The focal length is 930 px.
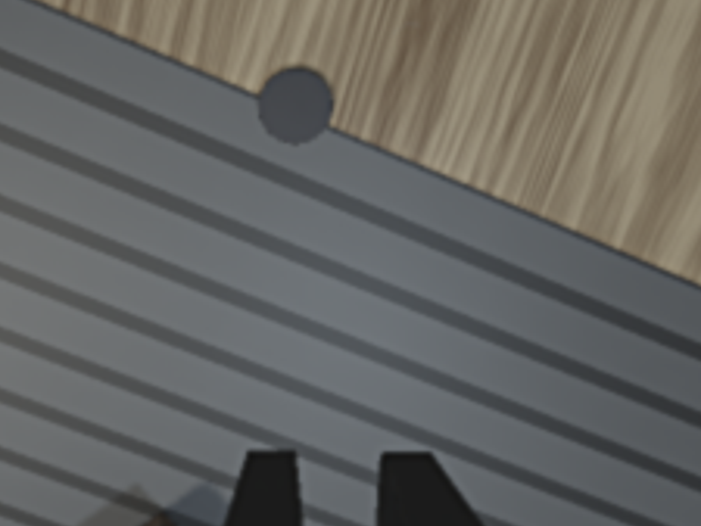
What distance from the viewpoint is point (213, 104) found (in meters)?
0.305

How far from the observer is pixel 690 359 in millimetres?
350

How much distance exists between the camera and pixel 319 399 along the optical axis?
342 millimetres

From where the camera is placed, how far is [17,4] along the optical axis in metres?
0.289

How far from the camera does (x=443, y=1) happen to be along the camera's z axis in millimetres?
302
